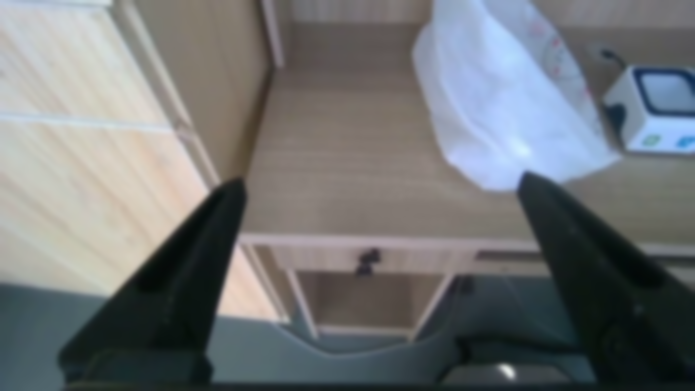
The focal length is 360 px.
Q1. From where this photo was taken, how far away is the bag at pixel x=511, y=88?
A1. Approx. 427 mm.

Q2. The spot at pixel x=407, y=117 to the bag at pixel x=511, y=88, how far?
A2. Approx. 166 mm.

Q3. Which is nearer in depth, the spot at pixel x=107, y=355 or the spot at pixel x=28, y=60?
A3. The spot at pixel x=107, y=355.

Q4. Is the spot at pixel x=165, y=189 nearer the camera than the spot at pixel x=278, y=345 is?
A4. Yes.

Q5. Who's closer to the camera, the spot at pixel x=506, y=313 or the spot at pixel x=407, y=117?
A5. The spot at pixel x=407, y=117.

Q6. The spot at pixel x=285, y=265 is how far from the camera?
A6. Approx. 556 mm.

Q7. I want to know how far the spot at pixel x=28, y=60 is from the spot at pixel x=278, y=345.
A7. Approx. 925 mm.

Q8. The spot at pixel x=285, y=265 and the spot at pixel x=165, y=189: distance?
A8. Approx. 202 mm.

